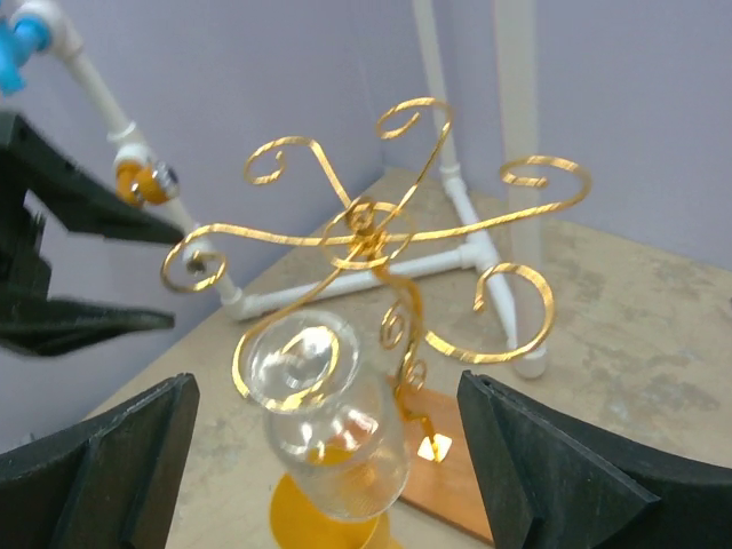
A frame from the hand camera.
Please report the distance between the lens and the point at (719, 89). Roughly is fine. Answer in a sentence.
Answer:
The picture puts the point at (719, 89) at a depth of 506 millimetres.
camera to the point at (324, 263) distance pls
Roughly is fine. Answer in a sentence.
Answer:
Judging by eye, the point at (324, 263) is 788 millimetres from the camera.
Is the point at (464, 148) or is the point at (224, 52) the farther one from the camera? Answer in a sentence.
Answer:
Comparing how far the point at (464, 148) and the point at (224, 52) are from the camera, the farther is the point at (464, 148).
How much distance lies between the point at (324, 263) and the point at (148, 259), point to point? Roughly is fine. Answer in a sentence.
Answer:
Going straight from the point at (324, 263) to the point at (148, 259) covers 263 millimetres.
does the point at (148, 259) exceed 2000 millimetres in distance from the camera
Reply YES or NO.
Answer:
NO
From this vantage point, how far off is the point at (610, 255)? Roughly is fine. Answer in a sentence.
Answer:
The point at (610, 255) appears at a camera distance of 665 millimetres.
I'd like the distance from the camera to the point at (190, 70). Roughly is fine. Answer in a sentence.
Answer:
The depth of the point at (190, 70) is 641 millimetres.
